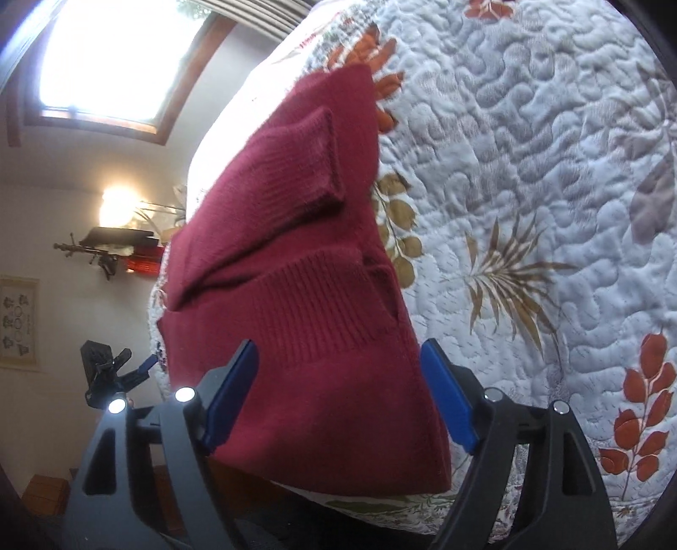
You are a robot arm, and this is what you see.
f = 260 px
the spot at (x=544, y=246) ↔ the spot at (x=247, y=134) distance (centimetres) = 92.8
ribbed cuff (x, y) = (x=326, y=161)
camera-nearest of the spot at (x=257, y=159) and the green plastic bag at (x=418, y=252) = no green plastic bag in view
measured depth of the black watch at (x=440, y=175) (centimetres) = not in view
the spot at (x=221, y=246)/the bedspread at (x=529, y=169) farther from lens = spot at (x=221, y=246)
